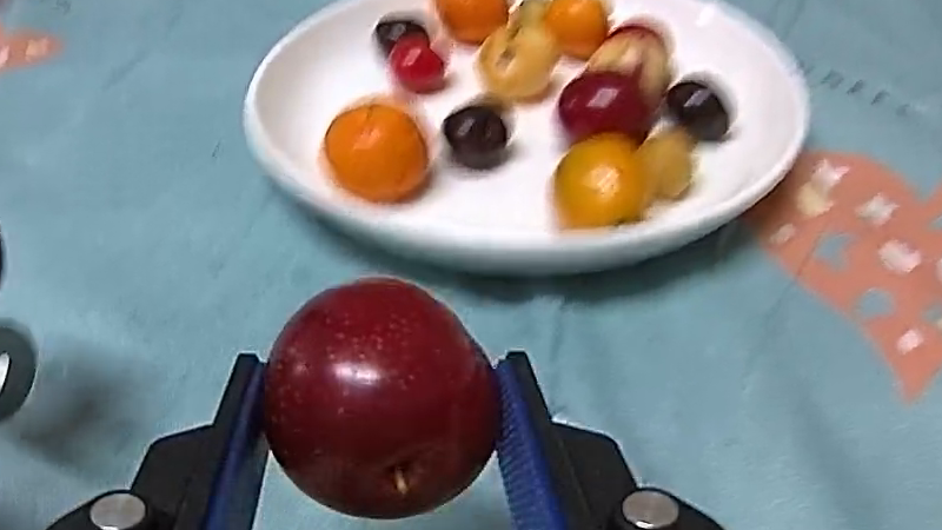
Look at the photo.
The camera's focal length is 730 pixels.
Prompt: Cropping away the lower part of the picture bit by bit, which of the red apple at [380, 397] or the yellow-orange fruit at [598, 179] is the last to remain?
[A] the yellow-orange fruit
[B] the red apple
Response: [A] the yellow-orange fruit

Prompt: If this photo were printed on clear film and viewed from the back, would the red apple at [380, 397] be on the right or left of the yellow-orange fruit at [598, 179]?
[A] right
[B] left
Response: [A] right

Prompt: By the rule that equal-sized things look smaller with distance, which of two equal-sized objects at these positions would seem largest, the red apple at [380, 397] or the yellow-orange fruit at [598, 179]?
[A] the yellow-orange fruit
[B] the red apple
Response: [B] the red apple

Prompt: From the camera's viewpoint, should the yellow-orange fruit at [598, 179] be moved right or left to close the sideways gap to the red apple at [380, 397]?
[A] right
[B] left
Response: [B] left

